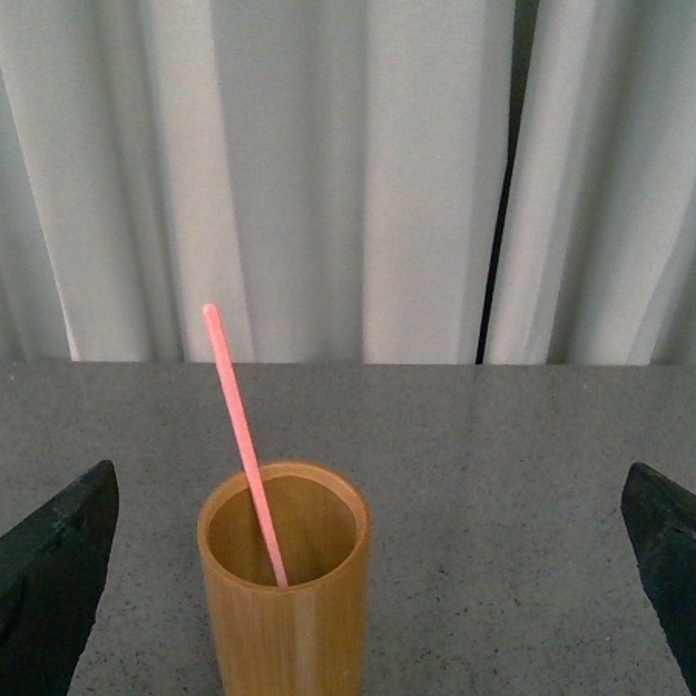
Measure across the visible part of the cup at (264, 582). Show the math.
True size ≈ 7.3 cm
Endpoints: (206, 582), (366, 582)
Size in the image = 366 - 206 = 160 px
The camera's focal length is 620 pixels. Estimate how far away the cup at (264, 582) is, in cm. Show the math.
Distance from the camera = focal length * true size / size in the image = 620 * 7.3 / 160 = 28.3 cm
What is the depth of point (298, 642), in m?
0.271
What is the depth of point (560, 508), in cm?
46.8
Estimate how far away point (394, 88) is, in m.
0.514
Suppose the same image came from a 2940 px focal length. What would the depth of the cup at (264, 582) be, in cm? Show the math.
Distance from the camera = focal length * true size / size in the image = 2940 * 7.3 / 160 = 134.1 cm
